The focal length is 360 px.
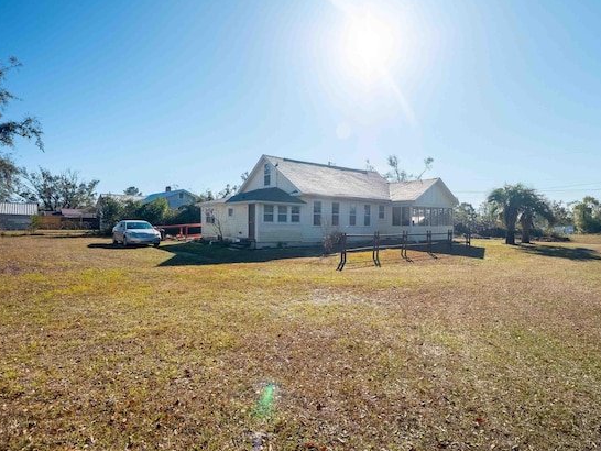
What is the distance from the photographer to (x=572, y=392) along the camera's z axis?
3981 mm

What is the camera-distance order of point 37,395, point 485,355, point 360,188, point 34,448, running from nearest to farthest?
point 34,448, point 37,395, point 485,355, point 360,188

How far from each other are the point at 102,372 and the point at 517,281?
11359mm

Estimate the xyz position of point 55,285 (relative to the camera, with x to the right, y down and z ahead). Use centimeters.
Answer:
(-619, 153, 937)

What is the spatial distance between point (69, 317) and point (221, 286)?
143 inches

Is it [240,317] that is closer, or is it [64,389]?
[64,389]

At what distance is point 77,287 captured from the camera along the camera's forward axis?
9183mm

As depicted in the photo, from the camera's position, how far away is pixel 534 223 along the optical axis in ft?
96.4

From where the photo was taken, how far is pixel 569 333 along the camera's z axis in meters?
5.95

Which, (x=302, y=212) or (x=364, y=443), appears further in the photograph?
(x=302, y=212)

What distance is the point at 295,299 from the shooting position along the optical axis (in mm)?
8255

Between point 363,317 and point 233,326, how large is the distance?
2.48 metres

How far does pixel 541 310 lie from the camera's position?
7.42 meters

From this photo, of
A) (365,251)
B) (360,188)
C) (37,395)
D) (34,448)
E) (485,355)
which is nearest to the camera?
(34,448)

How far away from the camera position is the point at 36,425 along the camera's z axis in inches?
133

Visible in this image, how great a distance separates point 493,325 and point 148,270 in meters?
10.7

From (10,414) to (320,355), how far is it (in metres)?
3.38

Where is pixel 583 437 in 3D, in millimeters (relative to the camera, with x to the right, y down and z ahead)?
(2642, 1975, 3187)

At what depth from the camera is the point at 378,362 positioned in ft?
15.7

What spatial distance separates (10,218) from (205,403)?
207ft

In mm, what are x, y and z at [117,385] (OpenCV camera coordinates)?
(-2039, 1792, 4091)

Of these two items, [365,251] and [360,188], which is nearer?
[365,251]

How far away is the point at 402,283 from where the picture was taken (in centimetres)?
1043
